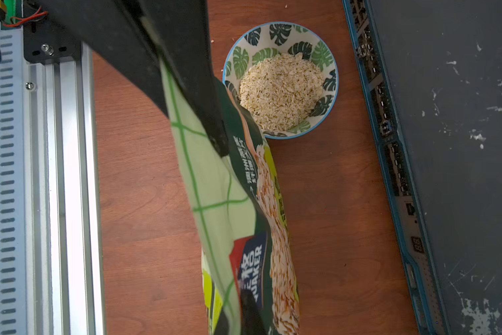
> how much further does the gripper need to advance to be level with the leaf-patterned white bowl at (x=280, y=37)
23.2 cm
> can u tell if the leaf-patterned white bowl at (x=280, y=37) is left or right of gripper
right
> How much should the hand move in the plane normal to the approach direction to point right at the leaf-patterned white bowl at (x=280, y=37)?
right: 4.2 cm, up: 10.7 cm
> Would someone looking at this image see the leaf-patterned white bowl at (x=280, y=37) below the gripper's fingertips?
no
